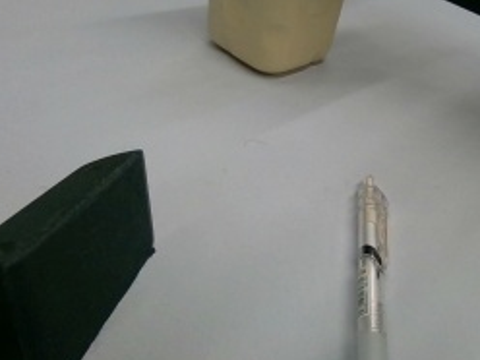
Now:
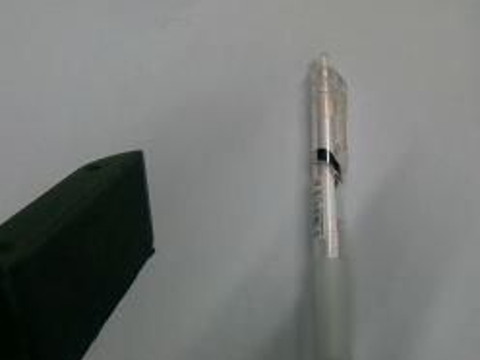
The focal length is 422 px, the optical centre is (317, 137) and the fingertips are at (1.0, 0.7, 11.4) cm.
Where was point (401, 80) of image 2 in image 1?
[434, 205]
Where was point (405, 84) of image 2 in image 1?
[437, 208]
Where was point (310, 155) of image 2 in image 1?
[356, 252]
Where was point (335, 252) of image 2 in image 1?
[377, 328]
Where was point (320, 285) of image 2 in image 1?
[363, 354]
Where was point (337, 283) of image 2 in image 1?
[378, 353]
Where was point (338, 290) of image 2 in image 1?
[379, 359]
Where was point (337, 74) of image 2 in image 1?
[381, 192]
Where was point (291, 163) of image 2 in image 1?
[339, 256]
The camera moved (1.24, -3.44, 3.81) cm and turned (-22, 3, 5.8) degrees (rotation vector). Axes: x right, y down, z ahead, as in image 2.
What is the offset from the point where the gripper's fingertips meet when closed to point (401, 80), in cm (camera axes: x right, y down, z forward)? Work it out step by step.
Same point in image 1: (434, 205)
Lens distortion: small
With the camera's turn undone = (434, 205) rotated by (22, -3, -5.8) degrees = (410, 30)
Shift in y = 30 − 80 = -50 px
Pixels from centre = 30 − 137 = -107 px
Depth = (focal length × move down − pixels from centre × move ahead) / shift = (422 × (-3.44) − (-107) × 3.81) / (-50) = (-1451.68 − (-407.67)) / (-50) = -1044.01 / (-50) = 20.9 cm
Right of the camera = (x − centre x) × depth / focal length = (401 − 317) × 20.9 / 422 = 4.2 cm
Down from the camera = (y − centre y) × depth / focal length = (80 − 137) × 20.9 / 422 = -2.8 cm
Offset = (right, down, depth) − fingertips = (4.2, -2.8, 20.9) − (1.0, 0.7, 11.4) = (3.2, -3.5, 9.5) cm
Between the fingers? no
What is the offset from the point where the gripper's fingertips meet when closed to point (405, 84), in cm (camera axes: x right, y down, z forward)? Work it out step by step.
Same point in image 1: (437, 208)
Lens distortion: small
With the camera's turn undone = (437, 208) rotated by (22, -3, -5.8) degrees = (413, 33)
Shift in y = 33 − 84 = -51 px
Pixels from centre = 33 − 137 = -104 px
Depth = (focal length × move down − pixels from centre × move ahead) / shift = (422 × (-3.44) − (-104) × 3.81) / (-51) = (-1451.68 − (-396.24)) / (-51) = -1055.44 / (-51) = 20.7 cm
Right of the camera = (x − centre x) × depth / focal length = (405 − 317) × 20.7 / 422 = 4.3 cm
Down from the camera = (y − centre y) × depth / focal length = (84 − 137) × 20.7 / 422 = -2.6 cm
Offset = (right, down, depth) − fingertips = (4.3, -2.6, 20.7) − (1.0, 0.7, 11.4) = (3.3, -3.3, 9.3) cm
Between the fingers? no
